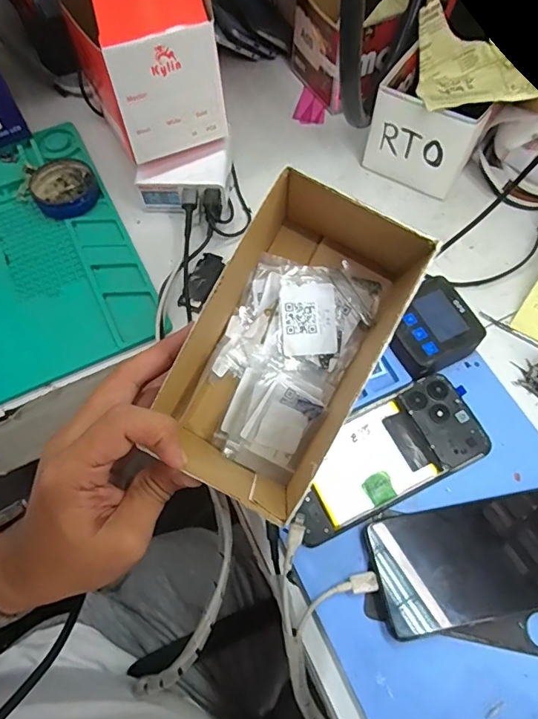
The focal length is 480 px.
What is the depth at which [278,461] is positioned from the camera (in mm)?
336

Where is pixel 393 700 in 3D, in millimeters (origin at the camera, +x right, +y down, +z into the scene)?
(79, 217, 307)

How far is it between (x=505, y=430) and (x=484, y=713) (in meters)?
0.195

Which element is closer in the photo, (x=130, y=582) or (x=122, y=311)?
(x=122, y=311)

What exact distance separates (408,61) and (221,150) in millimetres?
206

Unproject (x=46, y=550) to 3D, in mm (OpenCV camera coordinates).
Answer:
(-119, 102, 259)

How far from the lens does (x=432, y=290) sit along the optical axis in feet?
1.343

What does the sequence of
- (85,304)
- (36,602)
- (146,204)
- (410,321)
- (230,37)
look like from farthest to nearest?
(230,37)
(146,204)
(85,304)
(410,321)
(36,602)

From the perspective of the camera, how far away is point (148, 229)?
1.586ft

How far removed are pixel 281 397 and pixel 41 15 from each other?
50.4 centimetres

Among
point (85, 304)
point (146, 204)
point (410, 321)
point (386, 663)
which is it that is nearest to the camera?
point (386, 663)

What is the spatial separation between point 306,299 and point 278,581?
0.634 ft

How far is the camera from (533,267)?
0.467m

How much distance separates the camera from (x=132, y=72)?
1.281 feet

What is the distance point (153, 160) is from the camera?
45.1 cm

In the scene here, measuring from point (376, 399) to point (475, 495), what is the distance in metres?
0.101

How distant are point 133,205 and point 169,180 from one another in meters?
0.056

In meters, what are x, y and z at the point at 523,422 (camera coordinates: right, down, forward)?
(0.209, 0.051, 0.395)

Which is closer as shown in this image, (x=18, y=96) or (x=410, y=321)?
(x=410, y=321)

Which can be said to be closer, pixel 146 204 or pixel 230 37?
pixel 146 204

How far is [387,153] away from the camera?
0.493 meters

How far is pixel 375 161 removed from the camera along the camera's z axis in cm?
50.9

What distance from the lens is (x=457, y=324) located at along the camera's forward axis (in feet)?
1.298
